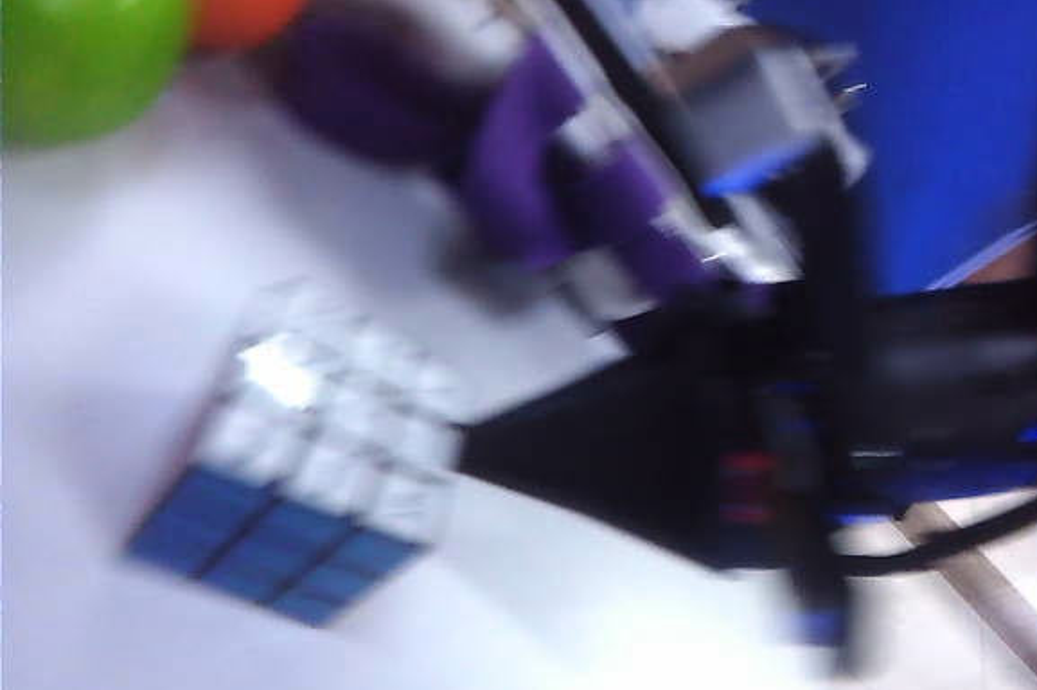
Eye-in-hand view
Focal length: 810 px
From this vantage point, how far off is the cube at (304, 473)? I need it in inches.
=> 7.1in
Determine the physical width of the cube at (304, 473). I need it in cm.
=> 5.7cm
